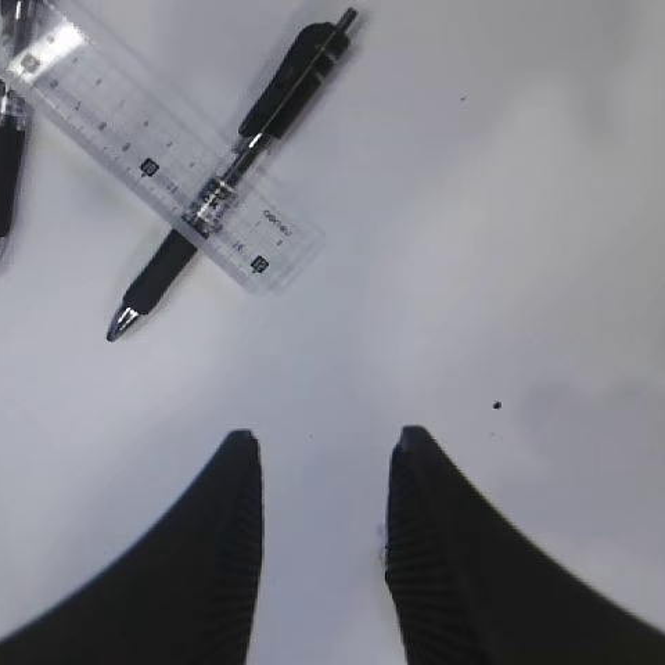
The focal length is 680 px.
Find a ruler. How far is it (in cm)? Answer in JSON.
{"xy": [83, 83], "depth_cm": 23.8}
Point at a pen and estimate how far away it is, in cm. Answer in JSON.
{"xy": [320, 45], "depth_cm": 23.6}
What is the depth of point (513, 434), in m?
0.273
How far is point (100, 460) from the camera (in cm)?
26.7
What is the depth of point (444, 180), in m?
0.254
